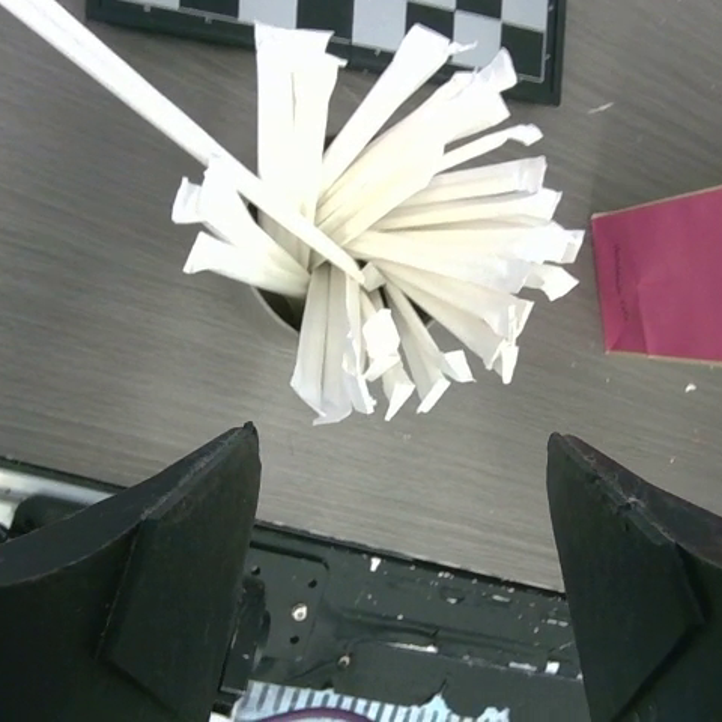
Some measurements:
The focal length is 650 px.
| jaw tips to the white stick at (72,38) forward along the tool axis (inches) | 5 |
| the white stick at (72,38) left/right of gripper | left |
